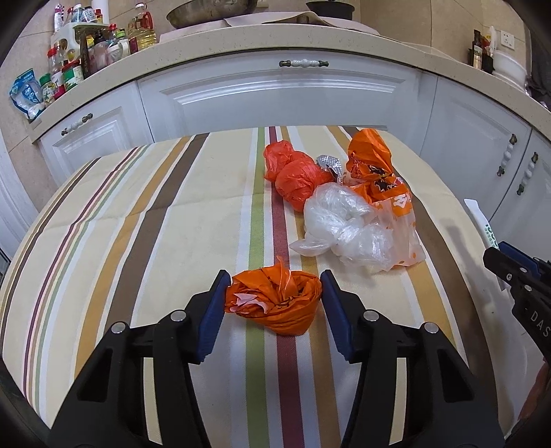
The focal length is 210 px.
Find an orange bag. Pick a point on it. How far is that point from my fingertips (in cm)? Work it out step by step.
Where the fingertips would meet: pixel (276, 278), depth ≈ 13.1 cm
Orange bag: pixel (274, 296), depth ≈ 11.1 cm
Forward = object depth - fingertip depth = 11.1 - 13.1 = -2.0 cm
Right of the fingertips ≈ -0.1 cm
Down from the fingertips ≈ 0.5 cm
Distance = √(forward² + right² + down²) = √((-2.0)² + (-0.1)² + 0.5²) = 2.1 cm
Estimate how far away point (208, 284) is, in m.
0.154
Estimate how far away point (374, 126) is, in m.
0.565
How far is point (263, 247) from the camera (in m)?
0.177
